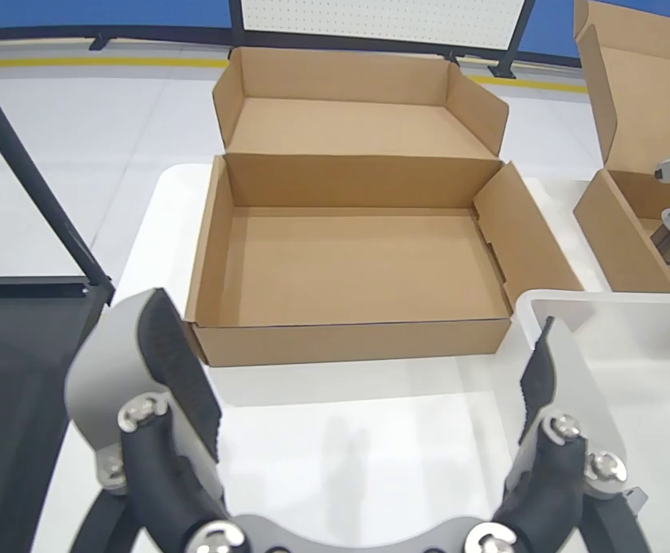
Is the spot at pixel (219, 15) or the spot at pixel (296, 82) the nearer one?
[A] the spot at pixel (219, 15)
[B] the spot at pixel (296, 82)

B

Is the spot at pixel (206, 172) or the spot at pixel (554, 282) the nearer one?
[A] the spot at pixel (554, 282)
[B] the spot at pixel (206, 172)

A

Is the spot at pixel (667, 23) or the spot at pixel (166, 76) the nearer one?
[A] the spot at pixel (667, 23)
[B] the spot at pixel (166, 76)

A

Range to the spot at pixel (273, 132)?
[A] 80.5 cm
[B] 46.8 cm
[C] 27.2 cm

B

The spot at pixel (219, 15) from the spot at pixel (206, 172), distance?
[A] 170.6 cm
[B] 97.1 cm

A

